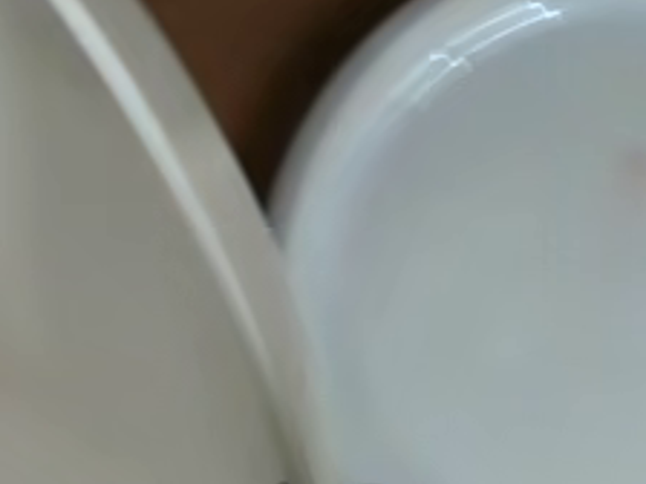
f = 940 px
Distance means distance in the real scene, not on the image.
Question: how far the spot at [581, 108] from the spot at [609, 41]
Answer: roughly 1.9 cm

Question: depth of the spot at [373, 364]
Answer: Looks like 23.6 cm.

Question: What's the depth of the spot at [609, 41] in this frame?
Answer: Around 23.9 cm.

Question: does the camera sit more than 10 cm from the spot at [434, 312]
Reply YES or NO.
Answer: YES

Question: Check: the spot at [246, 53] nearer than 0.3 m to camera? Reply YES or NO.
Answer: YES

